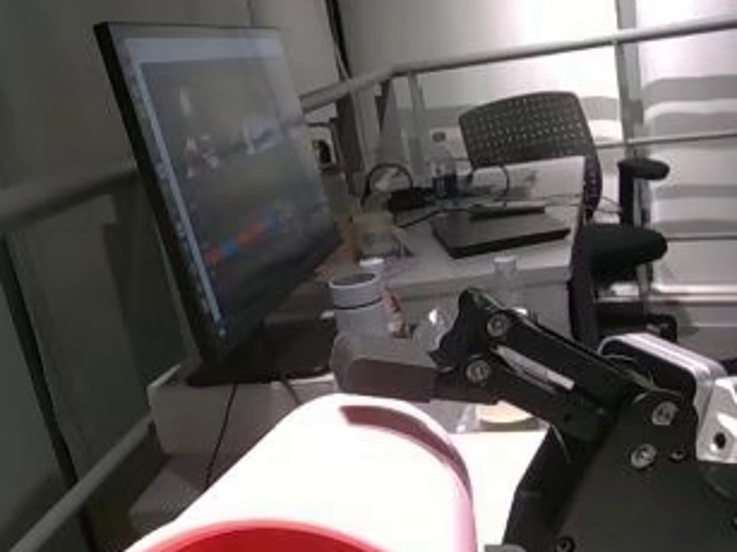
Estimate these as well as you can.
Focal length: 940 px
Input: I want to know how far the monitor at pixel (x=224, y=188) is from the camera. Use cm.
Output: 117 centimetres
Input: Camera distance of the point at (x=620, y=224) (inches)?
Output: 132 inches
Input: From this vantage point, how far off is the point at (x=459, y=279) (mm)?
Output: 1574 millimetres
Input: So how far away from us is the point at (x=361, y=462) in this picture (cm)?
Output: 17 centimetres
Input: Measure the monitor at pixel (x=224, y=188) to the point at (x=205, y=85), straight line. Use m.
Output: 0.14 metres
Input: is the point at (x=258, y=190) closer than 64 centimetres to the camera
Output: no
